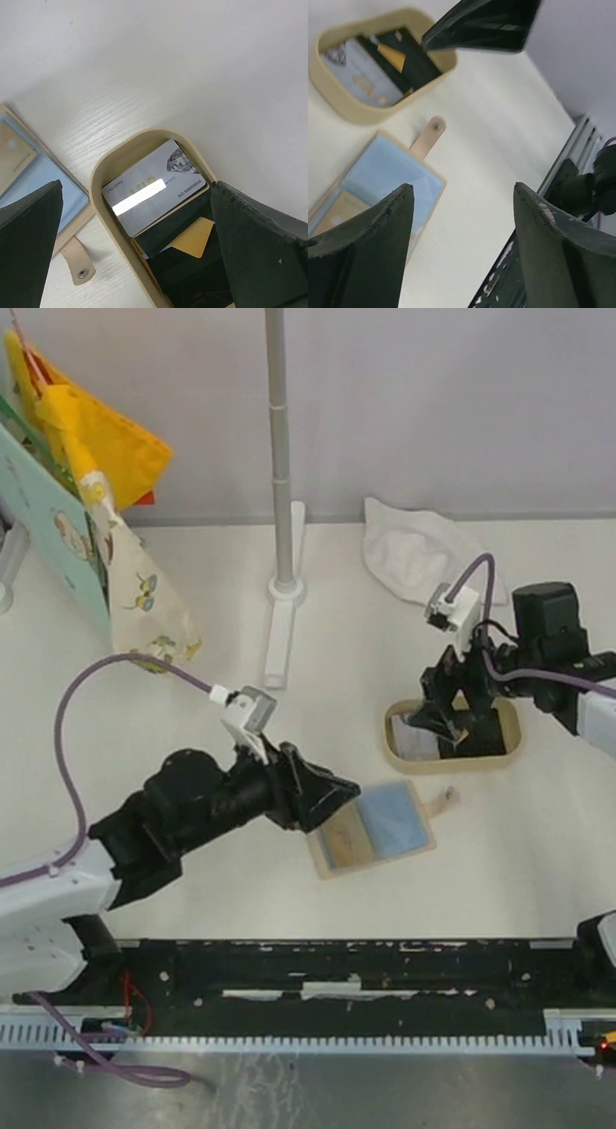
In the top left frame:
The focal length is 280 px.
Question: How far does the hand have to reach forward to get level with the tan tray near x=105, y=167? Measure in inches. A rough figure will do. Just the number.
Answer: 3

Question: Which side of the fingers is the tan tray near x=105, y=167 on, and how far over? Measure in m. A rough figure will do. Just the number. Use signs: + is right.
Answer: -0.03

